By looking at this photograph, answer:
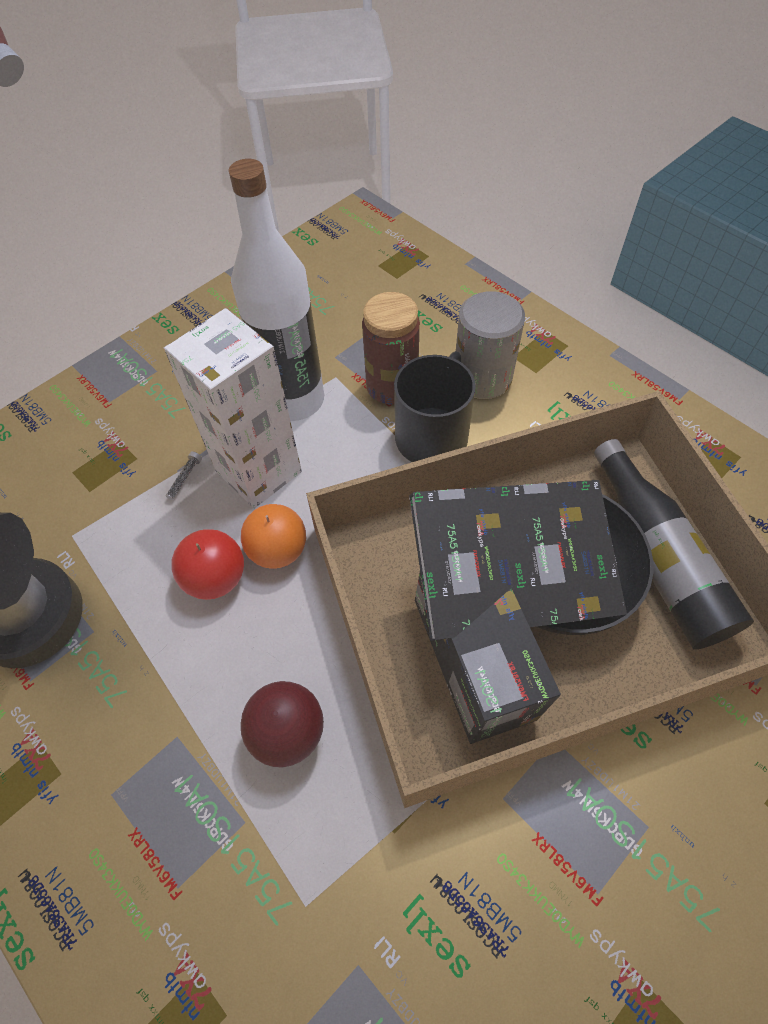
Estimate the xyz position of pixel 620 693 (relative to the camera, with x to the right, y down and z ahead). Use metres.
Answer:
(0.225, 0.173, 0.644)

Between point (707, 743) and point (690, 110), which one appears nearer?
point (707, 743)

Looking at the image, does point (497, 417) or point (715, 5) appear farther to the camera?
point (715, 5)

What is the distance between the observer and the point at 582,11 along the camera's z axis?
298.7 cm

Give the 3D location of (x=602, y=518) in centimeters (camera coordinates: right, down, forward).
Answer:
(20.7, 0.6, 64.0)

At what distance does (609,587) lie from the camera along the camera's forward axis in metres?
0.624

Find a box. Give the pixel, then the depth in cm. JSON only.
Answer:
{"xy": [494, 670], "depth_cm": 56.0}

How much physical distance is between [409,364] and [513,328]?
0.398ft

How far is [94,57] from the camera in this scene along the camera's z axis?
2.883 meters

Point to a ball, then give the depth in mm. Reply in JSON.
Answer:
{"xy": [281, 724], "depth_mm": 569}

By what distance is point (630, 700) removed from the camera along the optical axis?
25.21 inches

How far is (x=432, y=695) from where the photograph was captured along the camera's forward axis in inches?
25.48

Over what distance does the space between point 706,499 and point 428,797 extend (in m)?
0.411

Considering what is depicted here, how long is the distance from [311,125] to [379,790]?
264.1 centimetres

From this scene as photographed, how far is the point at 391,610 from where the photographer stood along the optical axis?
69.2 centimetres

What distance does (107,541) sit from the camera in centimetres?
74.5

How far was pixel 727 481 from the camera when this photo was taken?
0.766 m

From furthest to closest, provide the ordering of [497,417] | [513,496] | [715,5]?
[715,5] > [497,417] > [513,496]

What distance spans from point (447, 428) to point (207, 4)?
3382 millimetres
